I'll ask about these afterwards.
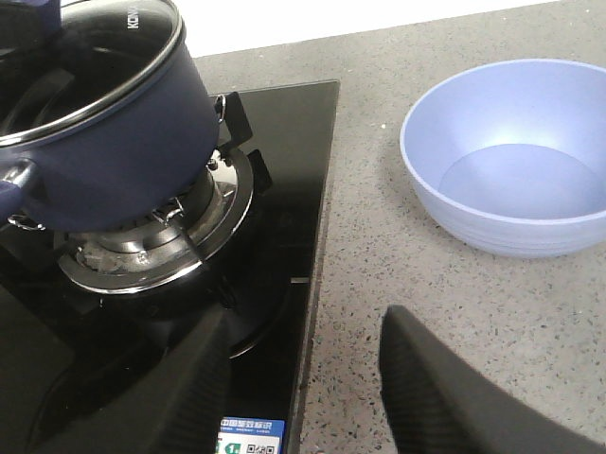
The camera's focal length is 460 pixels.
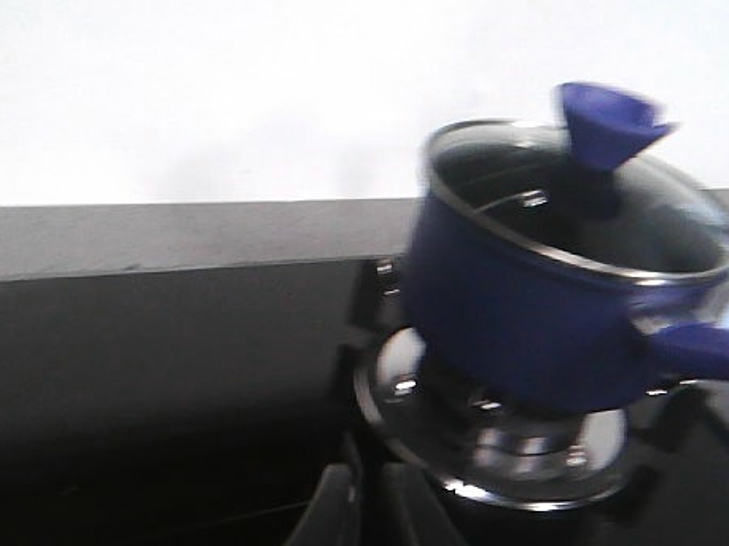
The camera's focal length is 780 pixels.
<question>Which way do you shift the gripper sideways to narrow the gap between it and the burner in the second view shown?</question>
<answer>right</answer>
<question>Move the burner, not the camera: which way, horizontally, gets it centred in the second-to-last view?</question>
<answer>right</answer>
